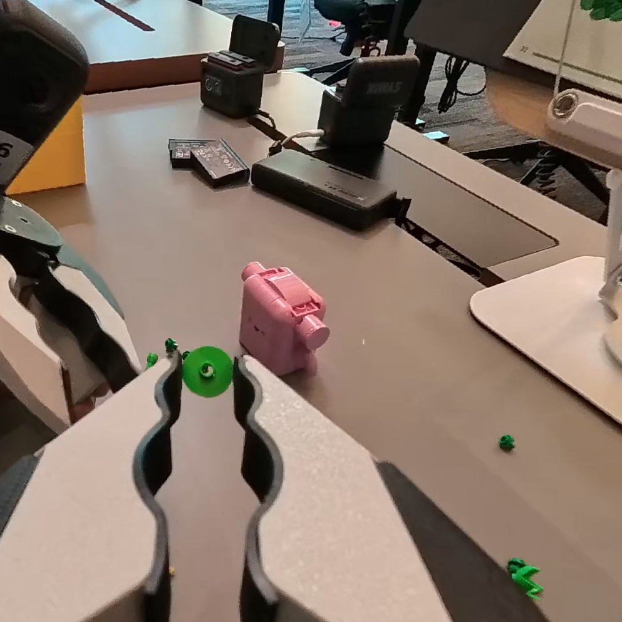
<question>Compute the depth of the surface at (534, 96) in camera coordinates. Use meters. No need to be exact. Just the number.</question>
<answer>0.34</answer>
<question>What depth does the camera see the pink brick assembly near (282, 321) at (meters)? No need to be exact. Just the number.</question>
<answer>0.29</answer>
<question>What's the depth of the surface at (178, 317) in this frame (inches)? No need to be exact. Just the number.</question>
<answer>14</answer>
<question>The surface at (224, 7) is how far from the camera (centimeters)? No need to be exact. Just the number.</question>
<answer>508</answer>
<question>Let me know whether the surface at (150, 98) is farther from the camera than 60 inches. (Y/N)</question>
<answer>N</answer>
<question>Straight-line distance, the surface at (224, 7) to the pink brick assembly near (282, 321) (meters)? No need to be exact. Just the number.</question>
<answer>5.55</answer>
